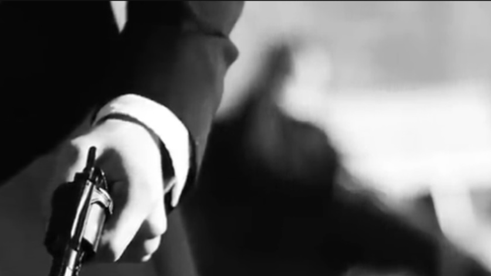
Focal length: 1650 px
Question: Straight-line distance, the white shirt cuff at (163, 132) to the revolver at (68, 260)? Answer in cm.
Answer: 15.6 centimeters

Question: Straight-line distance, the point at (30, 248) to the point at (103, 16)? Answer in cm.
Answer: 20.5 centimeters

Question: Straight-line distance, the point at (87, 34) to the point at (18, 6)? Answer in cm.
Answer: 6.3 centimeters

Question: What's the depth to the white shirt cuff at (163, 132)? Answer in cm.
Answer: 128.2 centimeters

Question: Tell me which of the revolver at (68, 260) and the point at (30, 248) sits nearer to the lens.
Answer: the revolver at (68, 260)

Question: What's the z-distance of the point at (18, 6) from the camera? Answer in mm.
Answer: 1356 millimeters

